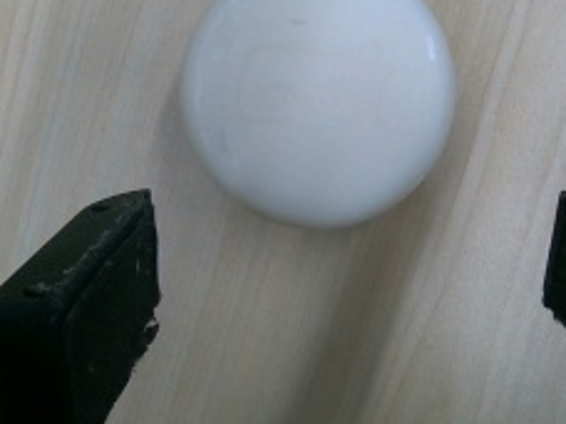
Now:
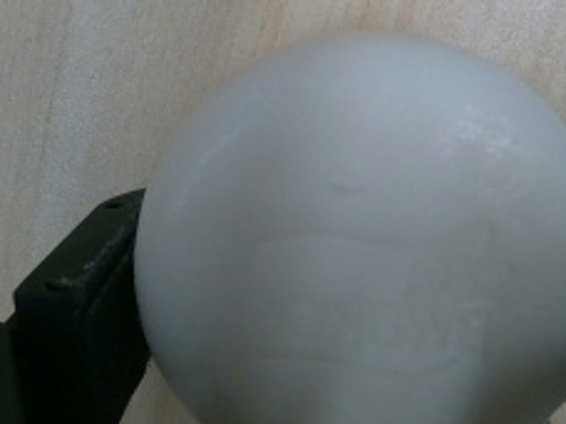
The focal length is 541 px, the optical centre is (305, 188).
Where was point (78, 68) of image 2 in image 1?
[152, 7]
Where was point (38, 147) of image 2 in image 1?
[121, 56]
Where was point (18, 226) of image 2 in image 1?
[102, 108]
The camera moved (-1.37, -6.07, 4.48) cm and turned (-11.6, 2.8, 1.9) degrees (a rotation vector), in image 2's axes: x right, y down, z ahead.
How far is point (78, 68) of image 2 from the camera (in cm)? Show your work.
In image 1: (152, 7)
Lens distortion: small
With the camera's turn undone = (152, 7) rotated by (11.6, -2.8, -1.9) degrees = (98, -123)
Shift in y = -123 − 68 = -191 px
Pixels from centre = -123 − 188 = -311 px
Depth = (focal length × move down − pixels from centre × move ahead) ÷ shift = (541 × (-6.07) − (-311) × 4.48) ÷ (-191) = (-3283.87 − (-1393.28)) ÷ (-191) = -1890.59 ÷ (-191) = 9.9 cm
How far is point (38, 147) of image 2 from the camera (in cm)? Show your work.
In image 1: (121, 56)
Lens distortion: small
With the camera's turn undone = (121, 56) rotated by (11.6, -2.8, -1.9) degrees = (69, -64)
Shift in y = -64 − 147 = -211 px
Pixels from centre = -64 − 188 = -252 px
Depth = (focal length × move down − pixels from centre × move ahead) ÷ shift = (541 × (-6.07) − (-252) × 4.48) ÷ (-211) = (-3283.87 − (-1128.96)) ÷ (-211) = -2154.91 ÷ (-211) = 10.2 cm
